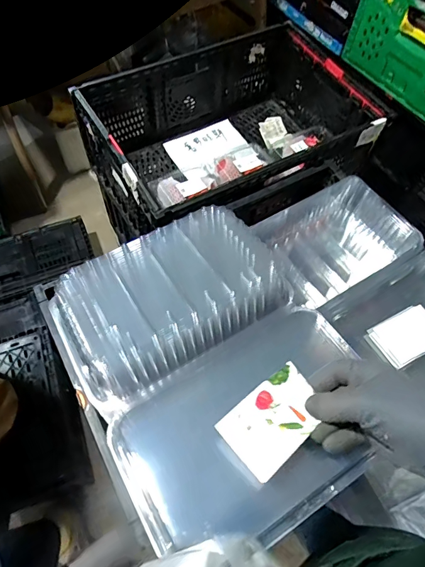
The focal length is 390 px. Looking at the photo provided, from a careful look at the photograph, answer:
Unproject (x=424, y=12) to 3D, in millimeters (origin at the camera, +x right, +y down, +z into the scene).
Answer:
(507, -648, 930)

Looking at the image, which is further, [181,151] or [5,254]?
[5,254]

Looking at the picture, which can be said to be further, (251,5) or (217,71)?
(251,5)

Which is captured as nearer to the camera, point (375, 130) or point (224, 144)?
point (375, 130)

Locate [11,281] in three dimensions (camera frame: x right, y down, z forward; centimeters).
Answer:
(-65.2, -0.5, 125.8)

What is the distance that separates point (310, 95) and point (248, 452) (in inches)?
40.37

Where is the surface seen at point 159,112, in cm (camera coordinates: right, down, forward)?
(-13.9, -44.7, 101.6)

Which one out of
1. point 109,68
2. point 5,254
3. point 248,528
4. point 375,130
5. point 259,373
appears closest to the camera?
point 248,528

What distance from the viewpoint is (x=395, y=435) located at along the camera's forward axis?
29.5 cm

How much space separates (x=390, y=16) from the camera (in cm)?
99.2

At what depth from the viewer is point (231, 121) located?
115.9cm

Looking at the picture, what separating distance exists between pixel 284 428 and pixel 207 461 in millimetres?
104

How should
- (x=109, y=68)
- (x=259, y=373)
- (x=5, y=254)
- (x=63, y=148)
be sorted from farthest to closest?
1. (x=109, y=68)
2. (x=63, y=148)
3. (x=5, y=254)
4. (x=259, y=373)

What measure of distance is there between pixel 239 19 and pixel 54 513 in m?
1.914

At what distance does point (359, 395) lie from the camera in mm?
319

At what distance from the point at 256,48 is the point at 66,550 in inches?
53.53

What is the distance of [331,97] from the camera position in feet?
3.312

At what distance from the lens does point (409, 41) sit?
977 mm

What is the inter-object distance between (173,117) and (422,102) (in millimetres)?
658

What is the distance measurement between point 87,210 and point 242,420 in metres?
1.398

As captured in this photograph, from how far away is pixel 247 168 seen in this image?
96.8 cm

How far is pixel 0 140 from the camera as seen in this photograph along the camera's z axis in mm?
1720

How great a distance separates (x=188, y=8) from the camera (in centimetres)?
205.5
